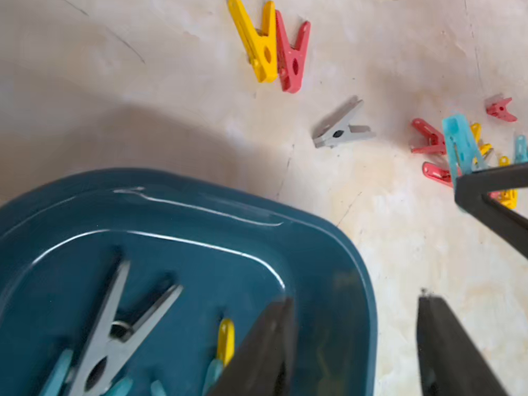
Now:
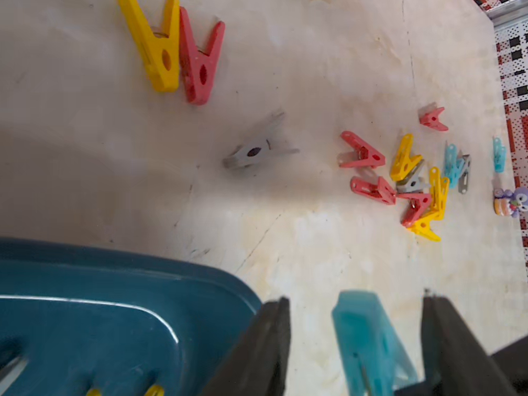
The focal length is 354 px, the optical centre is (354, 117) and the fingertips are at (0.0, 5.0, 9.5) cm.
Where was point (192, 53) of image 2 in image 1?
[286, 49]
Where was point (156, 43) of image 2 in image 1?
[259, 41]
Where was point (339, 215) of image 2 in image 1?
[413, 196]
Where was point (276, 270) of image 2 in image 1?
[360, 241]
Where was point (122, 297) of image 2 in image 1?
[244, 246]
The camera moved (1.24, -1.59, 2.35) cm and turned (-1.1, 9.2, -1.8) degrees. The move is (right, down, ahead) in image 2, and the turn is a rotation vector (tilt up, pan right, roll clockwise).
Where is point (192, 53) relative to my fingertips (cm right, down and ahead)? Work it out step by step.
Match in image 1: (286, 49)
Lens distortion: small
Without the rotation = (286, 49) rotated by (1.1, -9.2, 1.8) degrees = (227, 36)
Parallax in x = 227 - 192 = 35 px
Pixels from centre = 227 - 354 = -127 px
Depth = (focal length * move right - pixels from centre * move ahead) / parallax = (354 * 1.24 - (-127) * 2.35) / 35 = (438.96 - (-298.45)) / 35 = 737.41 / 35 = 21.1 cm
Right of the camera ~ -9.7 cm
Down from the camera ~ -3.6 cm
Offset = (right, down, depth) - fingertips = (-9.7, -3.6, 21.1) - (0.0, 5.0, 9.5) = (-9.7, -8.6, 11.6) cm
Would the fingertips close on that exact spot? no
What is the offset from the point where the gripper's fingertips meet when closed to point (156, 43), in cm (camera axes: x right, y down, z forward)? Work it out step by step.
Match in image 1: (259, 41)
Lens distortion: small
Without the rotation = (259, 41) rotated by (1.1, -9.2, 1.8) degrees = (197, 25)
Parallax in x = 197 - 156 = 41 px
Pixels from centre = 197 - 354 = -157 px
Depth = (focal length * move right - pixels from centre * move ahead) / parallax = (354 * 1.24 - (-157) * 2.35) / 41 = (438.96 - (-368.95)) / 41 = 807.91 / 41 = 19.7 cm
Right of the camera ~ -11.0 cm
Down from the camera ~ -3.9 cm
Offset = (right, down, depth) - fingertips = (-11.0, -3.9, 19.7) - (0.0, 5.0, 9.5) = (-11.0, -8.9, 10.2) cm
Would the fingertips close on that exact spot? no
